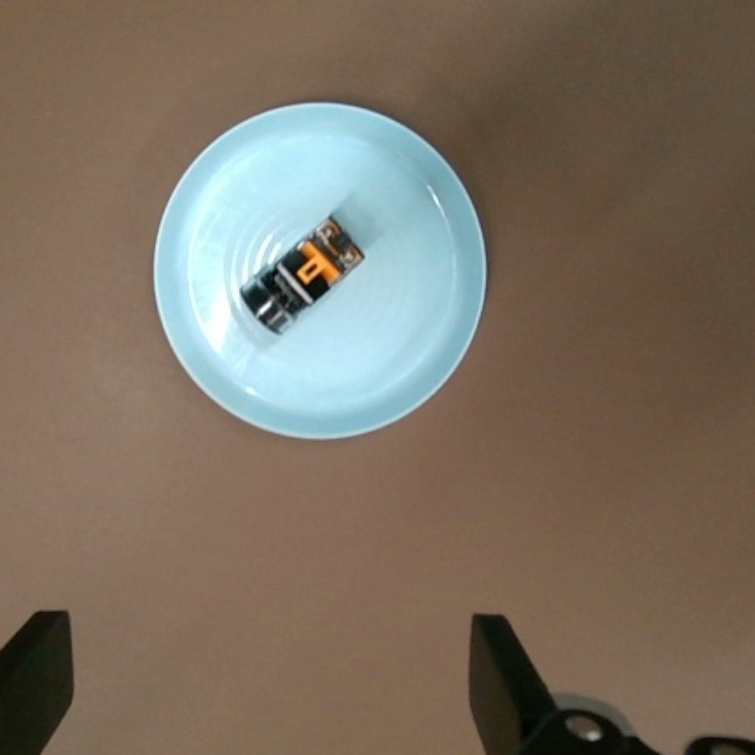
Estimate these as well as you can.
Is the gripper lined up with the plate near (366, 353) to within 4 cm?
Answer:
Nope.
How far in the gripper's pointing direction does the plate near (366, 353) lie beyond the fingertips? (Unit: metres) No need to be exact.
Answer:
0.24 m.
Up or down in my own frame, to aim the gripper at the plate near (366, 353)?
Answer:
Up.
